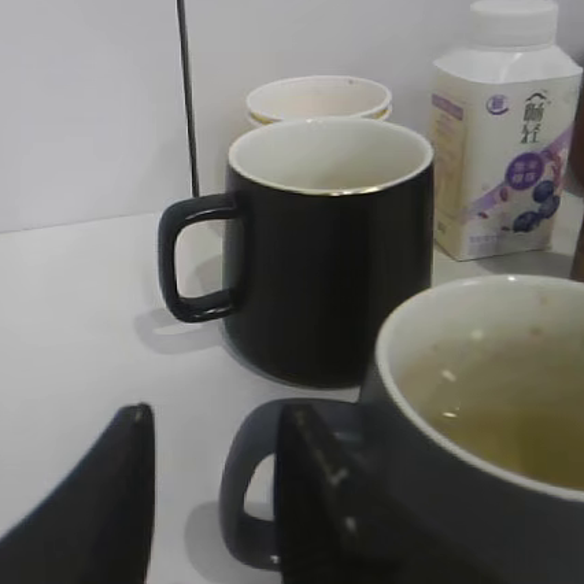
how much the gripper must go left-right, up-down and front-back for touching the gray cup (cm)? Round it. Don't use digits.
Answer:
right seven centimetres, down two centimetres, forward zero centimetres
